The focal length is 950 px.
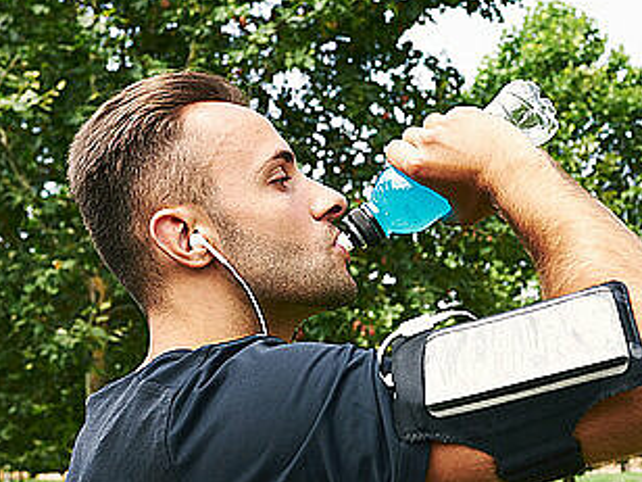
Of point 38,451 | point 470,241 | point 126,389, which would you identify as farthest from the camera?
point 38,451

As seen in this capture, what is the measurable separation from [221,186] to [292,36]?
982 cm

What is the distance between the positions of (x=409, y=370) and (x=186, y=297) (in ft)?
2.23

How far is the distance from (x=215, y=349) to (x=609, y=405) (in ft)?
2.19

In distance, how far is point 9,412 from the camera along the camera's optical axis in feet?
43.4

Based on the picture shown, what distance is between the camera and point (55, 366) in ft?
39.0

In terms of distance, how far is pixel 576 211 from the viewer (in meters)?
1.58

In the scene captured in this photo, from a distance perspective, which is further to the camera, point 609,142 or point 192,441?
point 609,142

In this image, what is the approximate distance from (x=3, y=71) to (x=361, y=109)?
4536mm

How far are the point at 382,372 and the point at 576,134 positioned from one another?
23.8m

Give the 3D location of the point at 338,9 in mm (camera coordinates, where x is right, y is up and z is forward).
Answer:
(217, 2830, 11465)

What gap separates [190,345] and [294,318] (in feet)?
0.72

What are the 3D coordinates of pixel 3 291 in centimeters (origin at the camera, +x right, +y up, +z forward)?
(-373, -58, 1159)

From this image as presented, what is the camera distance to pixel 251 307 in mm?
1930

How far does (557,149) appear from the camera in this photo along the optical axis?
19.9m

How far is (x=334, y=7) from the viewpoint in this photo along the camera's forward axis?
1146 centimetres

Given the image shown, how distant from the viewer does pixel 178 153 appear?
1969mm

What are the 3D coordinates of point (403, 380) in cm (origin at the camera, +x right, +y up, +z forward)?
(12, -20, 140)

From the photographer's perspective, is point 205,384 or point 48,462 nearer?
point 205,384

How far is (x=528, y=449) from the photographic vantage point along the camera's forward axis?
52.5 inches

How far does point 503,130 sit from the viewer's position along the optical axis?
1722 mm

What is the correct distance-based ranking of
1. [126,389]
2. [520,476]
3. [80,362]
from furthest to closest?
1. [80,362]
2. [126,389]
3. [520,476]
